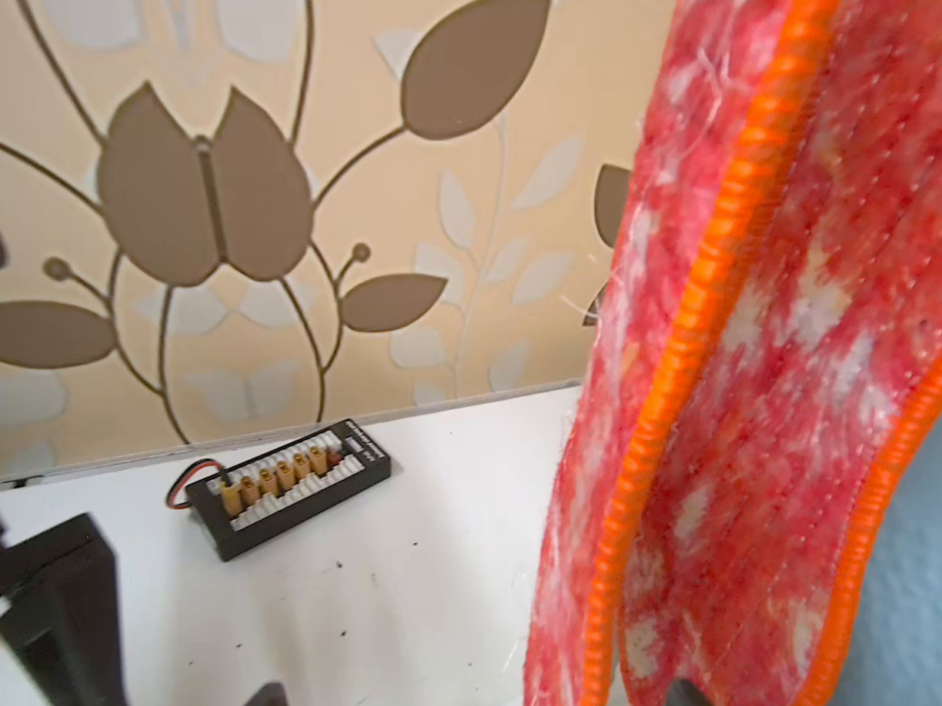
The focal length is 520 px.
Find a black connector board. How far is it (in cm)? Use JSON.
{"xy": [343, 447], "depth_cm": 44.5}
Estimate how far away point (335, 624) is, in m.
0.335
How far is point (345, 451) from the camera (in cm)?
44.3
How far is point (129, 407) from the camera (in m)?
0.479
